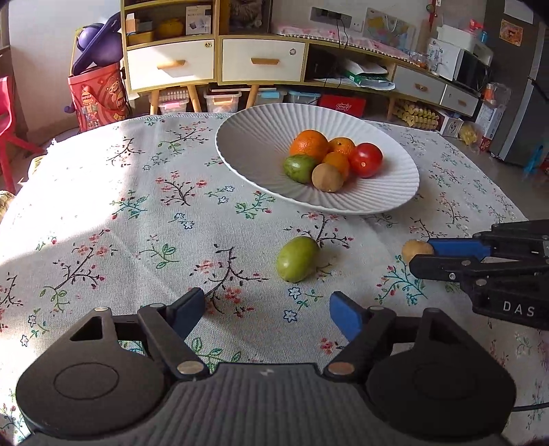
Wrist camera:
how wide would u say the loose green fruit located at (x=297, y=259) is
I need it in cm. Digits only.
3.4
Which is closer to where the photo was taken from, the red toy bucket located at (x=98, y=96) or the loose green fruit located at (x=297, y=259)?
loose green fruit
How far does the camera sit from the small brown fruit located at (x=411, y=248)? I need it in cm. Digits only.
16.9
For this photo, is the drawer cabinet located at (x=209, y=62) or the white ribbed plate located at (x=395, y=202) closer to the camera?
white ribbed plate
